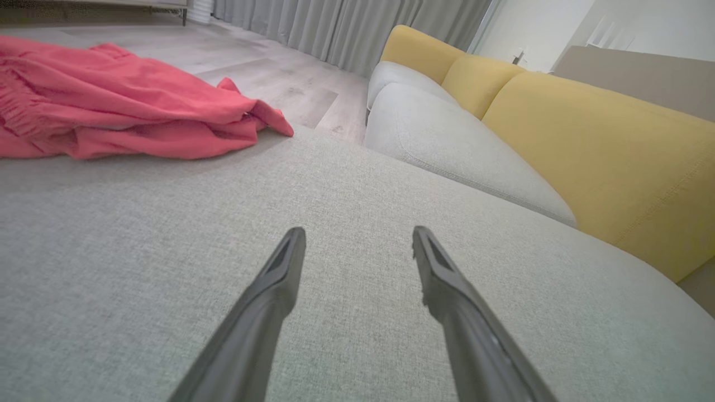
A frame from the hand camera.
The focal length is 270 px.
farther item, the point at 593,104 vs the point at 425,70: the point at 425,70
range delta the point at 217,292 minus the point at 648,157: -477 mm
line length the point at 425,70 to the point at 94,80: 2806 mm
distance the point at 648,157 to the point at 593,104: 323 mm
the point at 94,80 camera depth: 196 mm
